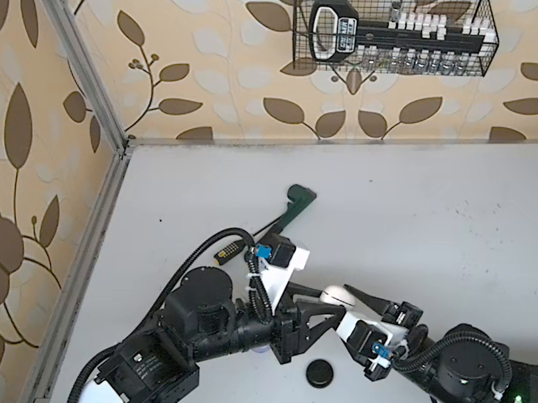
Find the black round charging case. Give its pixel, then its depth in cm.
(324, 378), 85.2 cm
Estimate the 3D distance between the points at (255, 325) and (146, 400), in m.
0.141
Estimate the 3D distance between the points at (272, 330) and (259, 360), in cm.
32.6
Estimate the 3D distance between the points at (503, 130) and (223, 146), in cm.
70.7
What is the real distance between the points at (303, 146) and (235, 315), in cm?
70.2
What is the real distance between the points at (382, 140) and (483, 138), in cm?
25.9
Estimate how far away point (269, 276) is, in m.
0.584
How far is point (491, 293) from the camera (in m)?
0.966
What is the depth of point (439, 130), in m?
1.229
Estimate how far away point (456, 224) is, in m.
1.079
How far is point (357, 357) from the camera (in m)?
0.593
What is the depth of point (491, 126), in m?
1.225
